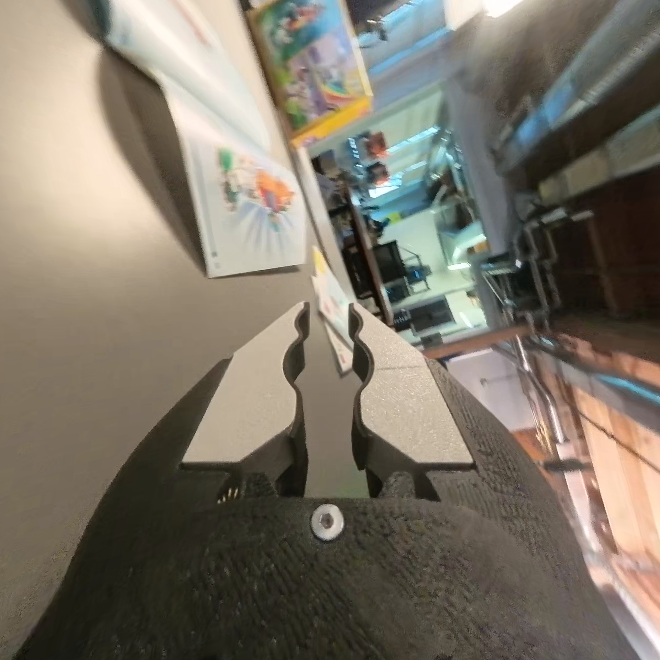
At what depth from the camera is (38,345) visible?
0.08 meters

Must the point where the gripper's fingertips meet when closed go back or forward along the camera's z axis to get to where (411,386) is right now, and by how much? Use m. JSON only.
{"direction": "back", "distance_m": 0.069}

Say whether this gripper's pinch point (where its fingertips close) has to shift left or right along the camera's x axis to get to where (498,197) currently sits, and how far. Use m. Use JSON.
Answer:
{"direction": "right", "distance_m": 2.651}

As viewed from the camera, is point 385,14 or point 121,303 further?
point 385,14

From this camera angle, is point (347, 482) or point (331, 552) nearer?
point (331, 552)

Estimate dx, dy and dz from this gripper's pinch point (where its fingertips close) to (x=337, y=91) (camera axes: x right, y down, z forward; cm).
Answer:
(1.2, -36.5, 28.5)

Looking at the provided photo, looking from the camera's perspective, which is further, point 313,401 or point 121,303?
point 313,401

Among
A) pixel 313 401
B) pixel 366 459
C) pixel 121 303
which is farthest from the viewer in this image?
pixel 313 401

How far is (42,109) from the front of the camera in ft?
0.32

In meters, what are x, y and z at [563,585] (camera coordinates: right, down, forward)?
(0.038, 0.042, 0.045)

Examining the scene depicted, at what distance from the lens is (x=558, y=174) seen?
3.08 m

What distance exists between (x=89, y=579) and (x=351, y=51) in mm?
605

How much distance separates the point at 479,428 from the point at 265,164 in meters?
0.26

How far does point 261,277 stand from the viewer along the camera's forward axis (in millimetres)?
219

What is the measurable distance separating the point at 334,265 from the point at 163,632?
1.623 feet

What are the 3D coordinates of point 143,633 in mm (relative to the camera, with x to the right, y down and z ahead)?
(-26, 42, 39)

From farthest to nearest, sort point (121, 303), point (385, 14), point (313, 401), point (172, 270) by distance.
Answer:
point (385, 14) → point (313, 401) → point (172, 270) → point (121, 303)

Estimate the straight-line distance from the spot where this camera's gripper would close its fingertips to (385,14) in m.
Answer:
0.81

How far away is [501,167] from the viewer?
412.4 centimetres

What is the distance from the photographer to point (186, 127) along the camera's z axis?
0.483 ft

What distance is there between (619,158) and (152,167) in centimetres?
355.8

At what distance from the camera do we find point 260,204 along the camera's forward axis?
0.713 feet

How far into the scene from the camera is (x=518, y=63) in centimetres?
355.7

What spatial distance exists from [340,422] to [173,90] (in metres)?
0.28

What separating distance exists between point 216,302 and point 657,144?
3277mm

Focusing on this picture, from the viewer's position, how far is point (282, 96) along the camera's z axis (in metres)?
0.46

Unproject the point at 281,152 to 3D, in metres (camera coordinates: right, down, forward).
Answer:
(-0.068, -0.250, 0.389)
